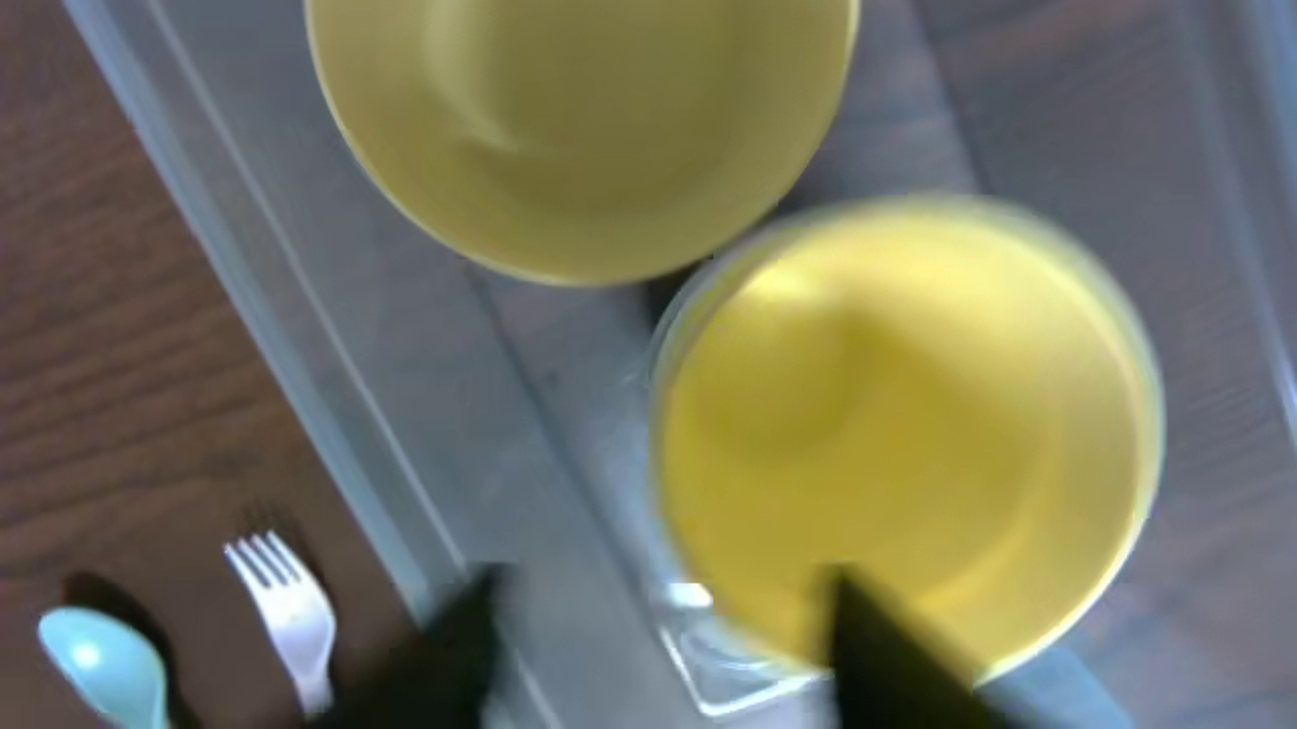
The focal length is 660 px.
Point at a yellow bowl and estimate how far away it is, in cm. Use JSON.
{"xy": [582, 132], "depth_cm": 18.9}
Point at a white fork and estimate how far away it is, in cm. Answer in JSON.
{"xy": [290, 598], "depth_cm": 23.9}
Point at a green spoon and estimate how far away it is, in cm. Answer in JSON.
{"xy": [106, 659], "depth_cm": 24.0}
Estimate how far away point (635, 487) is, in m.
0.23
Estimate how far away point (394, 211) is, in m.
0.21
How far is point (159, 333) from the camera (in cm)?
22.2
